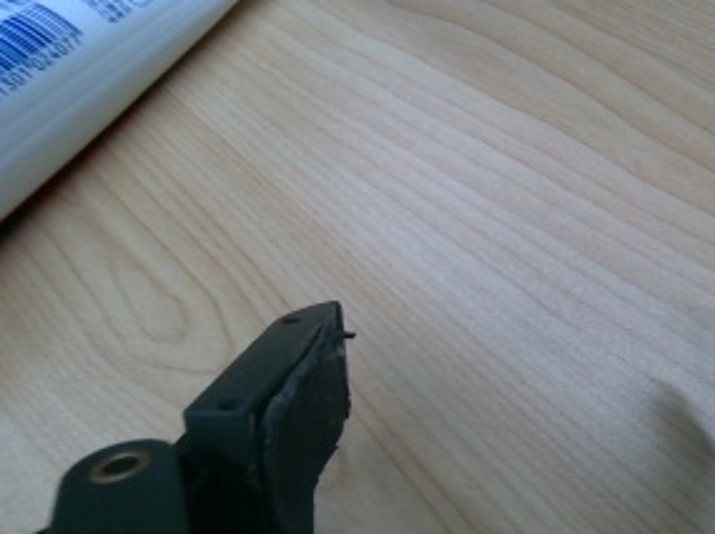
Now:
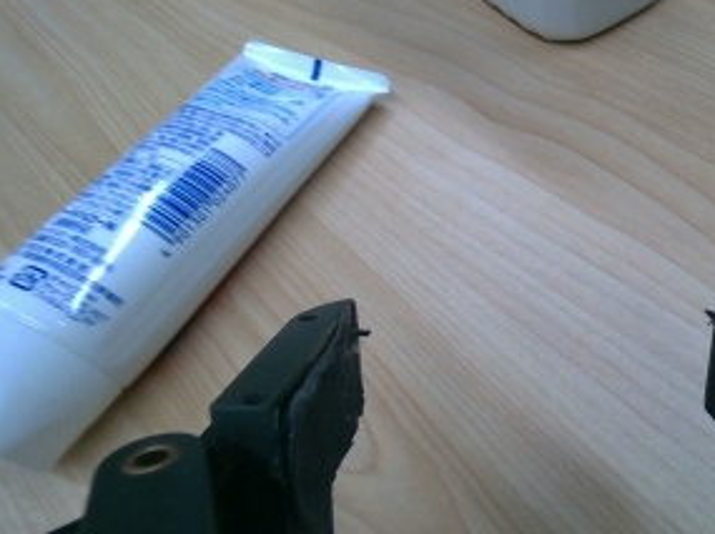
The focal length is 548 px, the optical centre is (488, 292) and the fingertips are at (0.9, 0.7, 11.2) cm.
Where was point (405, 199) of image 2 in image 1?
[288, 85]
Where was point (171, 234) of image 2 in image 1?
out of view
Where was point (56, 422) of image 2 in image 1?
out of view
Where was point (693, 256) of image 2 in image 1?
[607, 138]
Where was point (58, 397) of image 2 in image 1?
out of view
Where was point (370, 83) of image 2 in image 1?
out of view
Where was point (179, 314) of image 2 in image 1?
out of view
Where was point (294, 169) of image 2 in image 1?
[155, 41]
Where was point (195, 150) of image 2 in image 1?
[12, 4]
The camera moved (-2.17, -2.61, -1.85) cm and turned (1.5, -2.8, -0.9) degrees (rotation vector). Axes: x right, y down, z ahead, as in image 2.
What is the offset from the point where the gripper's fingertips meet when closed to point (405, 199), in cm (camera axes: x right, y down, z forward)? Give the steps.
Same point in image 1: (288, 85)
Lens distortion: small
Without the rotation = (288, 85) rotated by (-1.5, 2.8, 0.9) degrees = (323, 102)
Disparity in y = 102 - 199 = -97 px
Pixels from centre = 102 - 292 = -190 px
Depth = (focal length · move down - pixels from centre · move ahead) / disparity = (548 · (-2.61) - (-190) · (-1.85)) / (-97) = (-1430.28 - 351.5) / (-97) = -1781.78 / (-97) = 18.4 cm
Right of the camera = (x - centre x) · depth / focal length = (405 - 488) · 18.4 / 548 = -2.8 cm
Down from the camera = (y - centre y) · depth / focal length = (199 - 292) · 18.4 / 548 = -3.1 cm
From the fingertips = (right, down, depth) - fingertips = (-2.8, -3.1, 18.4) - (0.9, 0.7, 11.2) = (-3.7, -3.8, 7.2) cm
If I closed now, would that point be between the fingertips? no
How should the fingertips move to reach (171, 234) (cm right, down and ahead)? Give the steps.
Same point in image 1: out of view, so can't triangulate
Estimated depth ≈ 14.2 cm
Right of the camera = (x - centre x) · depth / focal length = (171 - 488) · 14.2 / 548 = -8.2 cm
Down from the camera = (y - centre y) · depth / focal length = (234 - 292) · 14.2 / 548 = -1.5 cm
From the fingertips = (right, down, depth) - fingertips = (-8.2, -1.5, 14.2) - (0.9, 0.7, 11.2) = (-9.1, -2.2, 3.0) cm
If I closed now, would that point be between the fingertips? no
